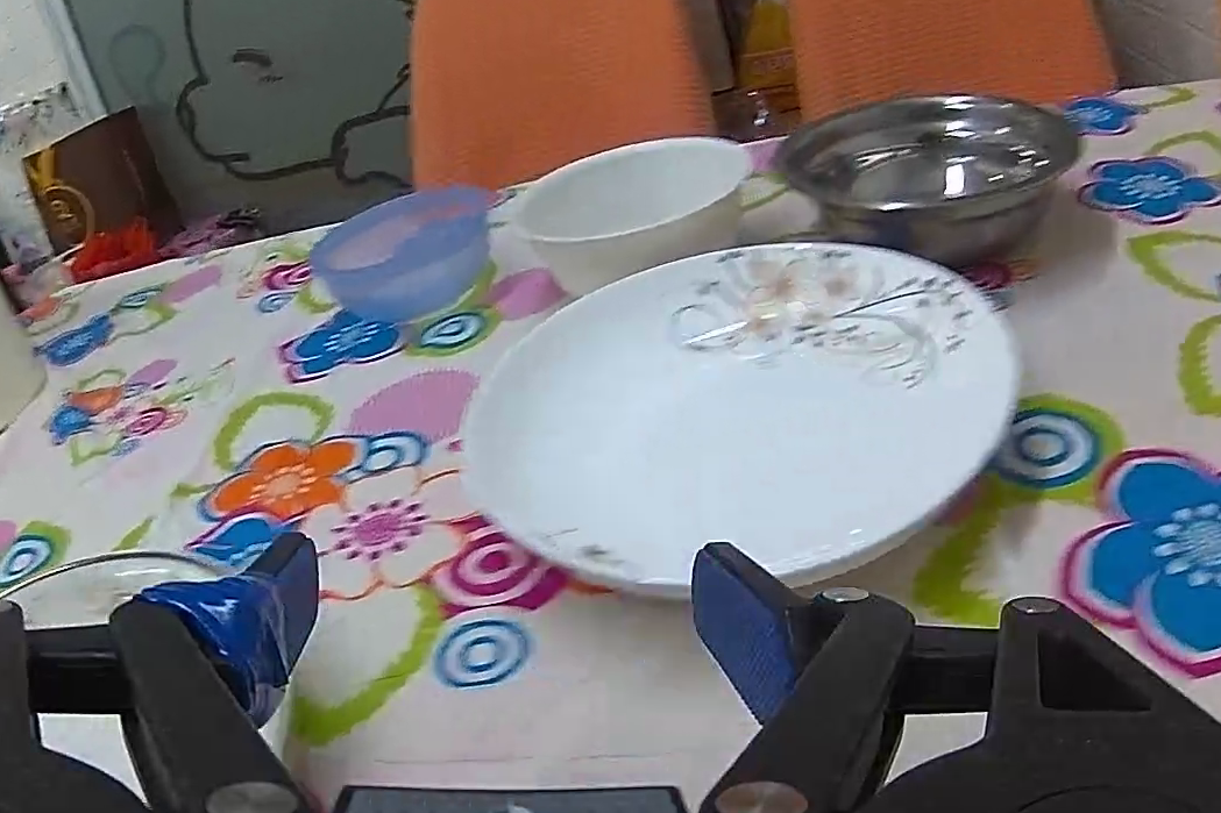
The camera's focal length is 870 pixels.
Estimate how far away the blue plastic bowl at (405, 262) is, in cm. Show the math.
Actual size ≈ 8.7 cm
Edges: (325, 291), (489, 227)
Apparent size = √((489 - 325)² + (291 - 227)²) = 176 px
Distance = focal length × actual size / apparent size = 870 × 8.7 / 176 = 43.0 cm
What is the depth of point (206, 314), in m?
0.55
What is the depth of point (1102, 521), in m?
0.20
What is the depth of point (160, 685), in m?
0.07
